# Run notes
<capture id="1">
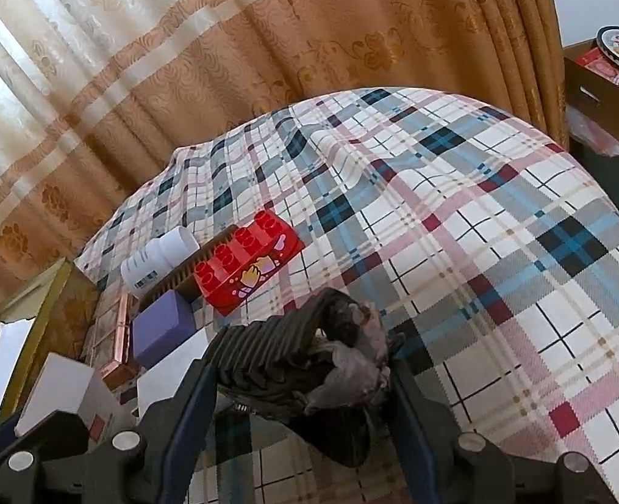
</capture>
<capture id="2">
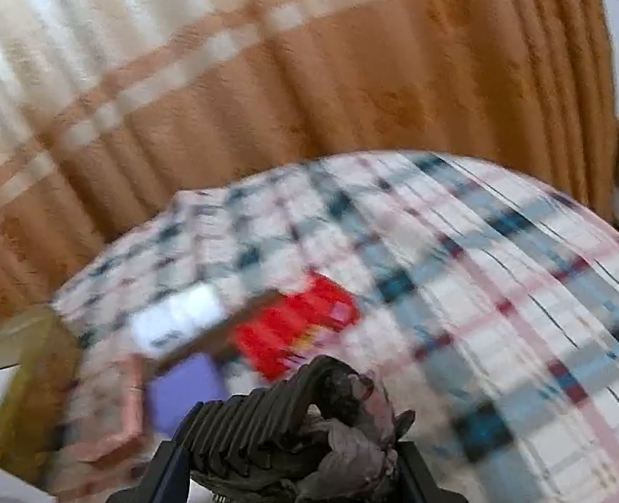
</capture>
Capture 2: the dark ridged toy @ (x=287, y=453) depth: 9 cm.
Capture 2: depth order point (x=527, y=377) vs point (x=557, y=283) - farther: Point (x=557, y=283).
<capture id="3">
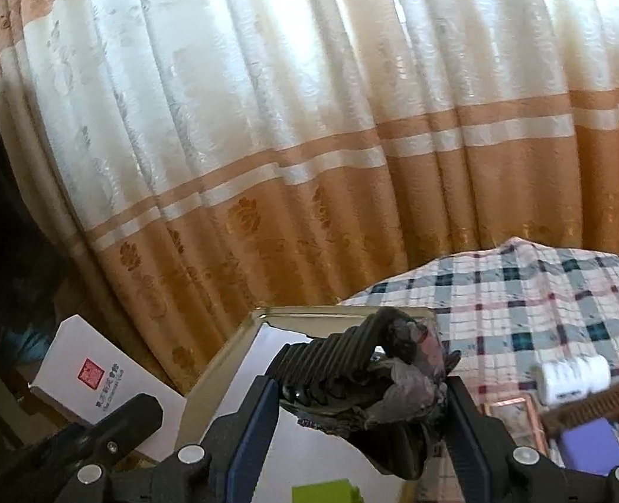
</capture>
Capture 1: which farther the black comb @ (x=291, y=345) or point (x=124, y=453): The black comb @ (x=291, y=345).
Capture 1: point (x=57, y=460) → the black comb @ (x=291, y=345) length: 7 cm.
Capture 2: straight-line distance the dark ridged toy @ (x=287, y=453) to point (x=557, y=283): 17 cm.
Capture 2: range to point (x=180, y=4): 49 cm.
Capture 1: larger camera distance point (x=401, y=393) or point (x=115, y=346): Point (x=115, y=346).
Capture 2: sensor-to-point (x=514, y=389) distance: 16 cm.
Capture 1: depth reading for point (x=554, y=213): 13 cm.
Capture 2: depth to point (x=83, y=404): 28 cm.
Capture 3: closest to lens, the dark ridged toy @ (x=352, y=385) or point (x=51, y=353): The dark ridged toy @ (x=352, y=385).
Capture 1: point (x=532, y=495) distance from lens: 6 cm.
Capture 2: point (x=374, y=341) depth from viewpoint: 22 cm.
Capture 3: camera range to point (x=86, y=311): 107 cm.
